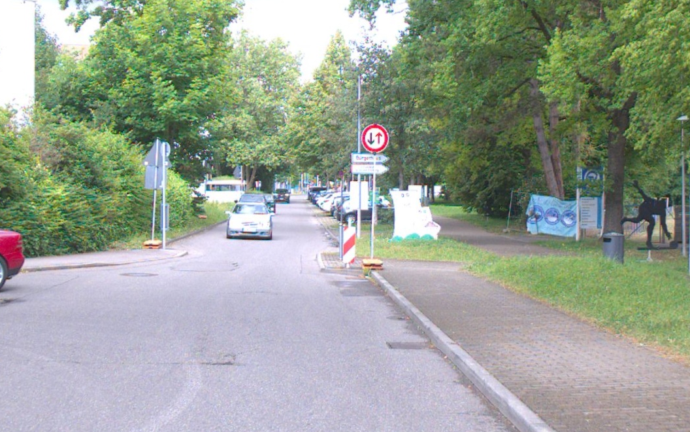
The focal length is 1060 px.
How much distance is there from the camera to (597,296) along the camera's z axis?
14.1 meters

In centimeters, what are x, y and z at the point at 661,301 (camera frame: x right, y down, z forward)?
(393, 101, 1313)

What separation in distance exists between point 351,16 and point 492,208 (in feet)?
99.2

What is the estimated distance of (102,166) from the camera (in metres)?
27.8

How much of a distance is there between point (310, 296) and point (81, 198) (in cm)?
1126

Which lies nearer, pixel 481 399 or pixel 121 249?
pixel 481 399

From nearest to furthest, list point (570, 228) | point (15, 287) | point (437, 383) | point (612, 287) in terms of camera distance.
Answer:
1. point (437, 383)
2. point (612, 287)
3. point (15, 287)
4. point (570, 228)

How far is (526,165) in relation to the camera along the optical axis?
56.1 m

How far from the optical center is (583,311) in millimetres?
13221

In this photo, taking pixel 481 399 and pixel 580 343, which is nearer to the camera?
pixel 481 399

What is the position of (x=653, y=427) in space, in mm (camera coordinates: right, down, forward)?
(1968, 1281, 6764)

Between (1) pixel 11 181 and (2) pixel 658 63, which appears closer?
(1) pixel 11 181

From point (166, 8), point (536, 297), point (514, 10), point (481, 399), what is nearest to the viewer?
point (481, 399)

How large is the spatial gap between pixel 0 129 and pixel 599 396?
18.3 m

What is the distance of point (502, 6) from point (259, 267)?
14.3 meters

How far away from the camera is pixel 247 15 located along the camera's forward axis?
5232cm

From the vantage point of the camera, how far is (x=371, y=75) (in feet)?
128

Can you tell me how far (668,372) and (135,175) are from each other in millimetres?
25074

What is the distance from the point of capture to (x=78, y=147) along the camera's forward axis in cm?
2691

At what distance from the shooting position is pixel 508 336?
1155 cm

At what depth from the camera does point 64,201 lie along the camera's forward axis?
83.7 ft

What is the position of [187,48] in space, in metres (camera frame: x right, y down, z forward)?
(-6.85, -6.97, 45.92)

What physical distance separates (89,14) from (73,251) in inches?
985
